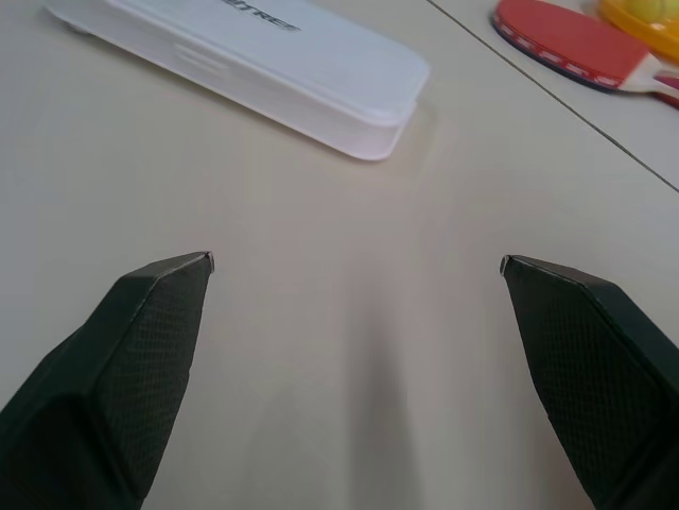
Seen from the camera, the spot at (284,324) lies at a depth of 0.137 meters.
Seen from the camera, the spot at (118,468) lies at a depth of 0.059 meters.
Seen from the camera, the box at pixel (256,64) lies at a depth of 0.176 meters.
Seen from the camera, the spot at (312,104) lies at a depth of 0.180 meters.
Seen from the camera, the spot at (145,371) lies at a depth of 0.066 meters.
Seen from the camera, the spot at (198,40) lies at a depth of 0.177 meters.
